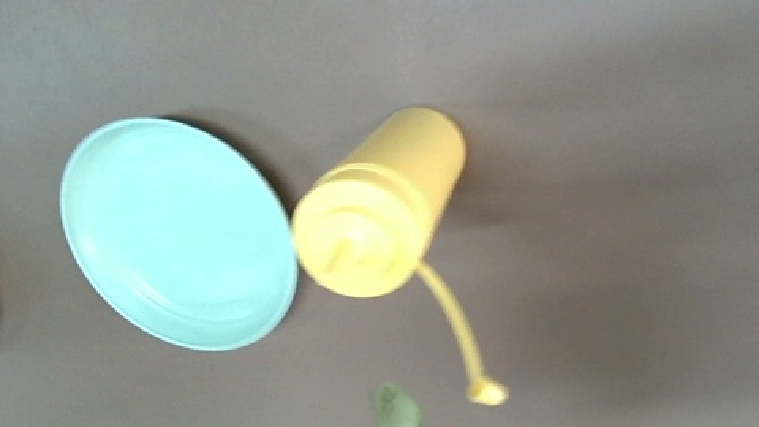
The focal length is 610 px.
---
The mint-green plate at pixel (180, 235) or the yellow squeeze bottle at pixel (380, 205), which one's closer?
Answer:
The yellow squeeze bottle.
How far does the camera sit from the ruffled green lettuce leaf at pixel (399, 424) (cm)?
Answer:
Approximately 15.6cm.
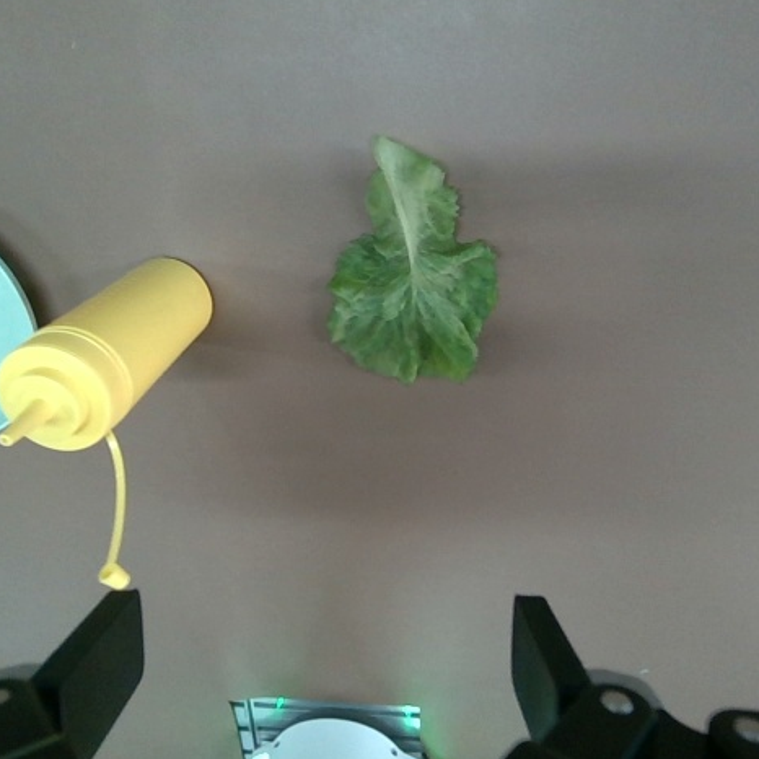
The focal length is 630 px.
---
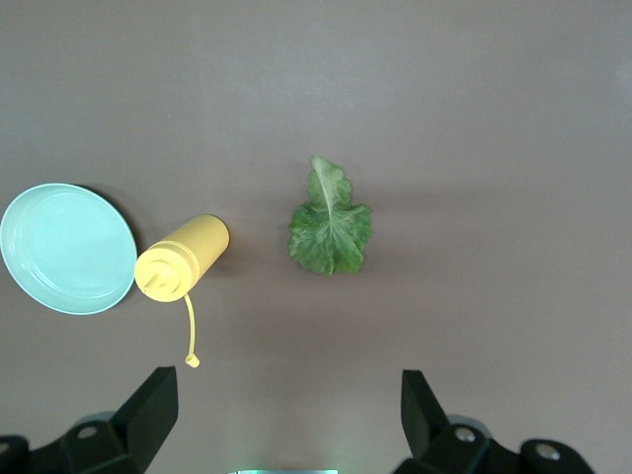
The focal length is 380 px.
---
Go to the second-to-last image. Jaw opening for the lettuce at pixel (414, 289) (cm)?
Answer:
Approximately 10.8cm.
